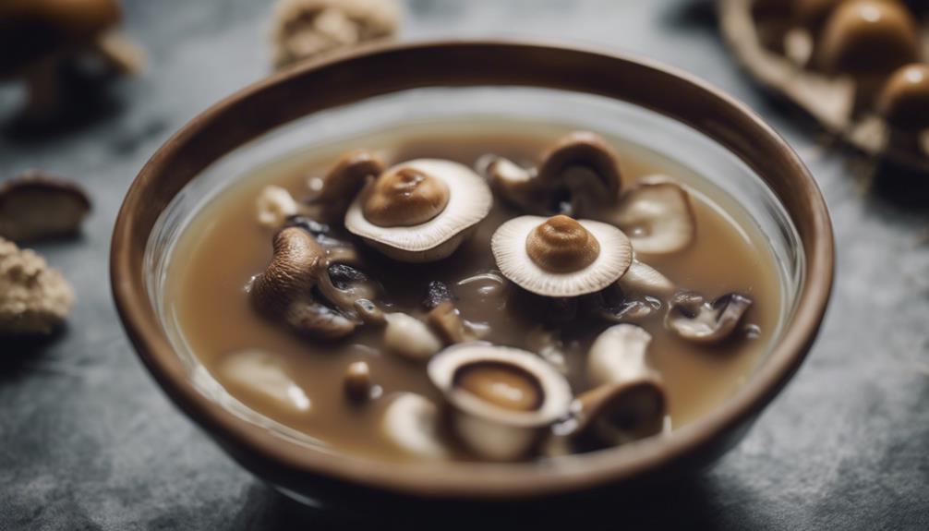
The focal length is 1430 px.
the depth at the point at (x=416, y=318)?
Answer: 12 inches
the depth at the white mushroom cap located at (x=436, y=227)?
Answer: 12 inches
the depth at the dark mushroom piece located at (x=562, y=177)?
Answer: 13 inches
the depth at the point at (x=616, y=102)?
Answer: 14 inches
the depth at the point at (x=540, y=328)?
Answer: 12 inches
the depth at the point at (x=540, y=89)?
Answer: 14 inches
